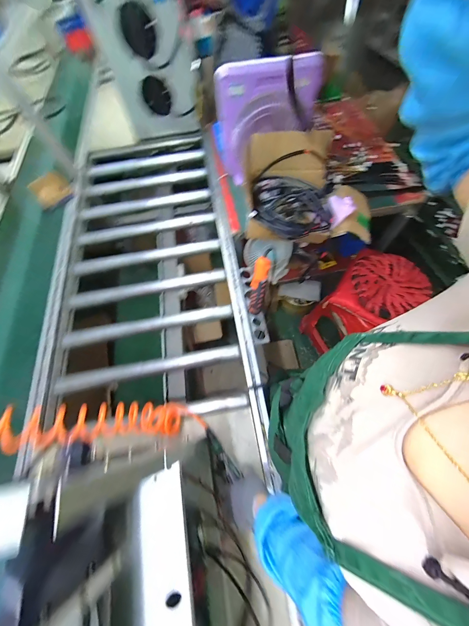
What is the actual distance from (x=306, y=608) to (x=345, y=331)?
891 mm

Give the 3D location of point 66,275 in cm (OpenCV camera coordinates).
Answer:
(-62.1, -14.0, 84.8)

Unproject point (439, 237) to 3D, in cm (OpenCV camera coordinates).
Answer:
(95.1, -35.0, 106.2)

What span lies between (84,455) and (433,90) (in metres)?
0.47

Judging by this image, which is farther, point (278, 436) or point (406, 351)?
point (278, 436)

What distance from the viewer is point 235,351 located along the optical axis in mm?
718

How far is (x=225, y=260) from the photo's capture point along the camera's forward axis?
85.0 cm

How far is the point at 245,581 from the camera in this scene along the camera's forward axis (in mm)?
465

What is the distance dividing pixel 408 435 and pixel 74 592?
0.36 m

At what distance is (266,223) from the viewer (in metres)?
0.72

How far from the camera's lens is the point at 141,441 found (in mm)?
530

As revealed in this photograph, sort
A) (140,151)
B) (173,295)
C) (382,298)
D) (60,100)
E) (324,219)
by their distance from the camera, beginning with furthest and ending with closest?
(60,100)
(140,151)
(173,295)
(382,298)
(324,219)

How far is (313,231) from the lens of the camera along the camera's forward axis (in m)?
0.75

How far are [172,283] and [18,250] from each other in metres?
0.67

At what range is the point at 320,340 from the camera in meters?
1.26

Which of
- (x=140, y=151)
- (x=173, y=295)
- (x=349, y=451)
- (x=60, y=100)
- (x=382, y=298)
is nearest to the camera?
(x=349, y=451)

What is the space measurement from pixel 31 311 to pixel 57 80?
5.150ft

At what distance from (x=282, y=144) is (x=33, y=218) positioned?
3.449 ft

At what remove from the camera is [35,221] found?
980 millimetres

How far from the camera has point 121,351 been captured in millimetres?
1285

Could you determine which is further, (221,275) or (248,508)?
(221,275)

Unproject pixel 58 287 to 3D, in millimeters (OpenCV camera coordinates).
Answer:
(-631, -92, 824)
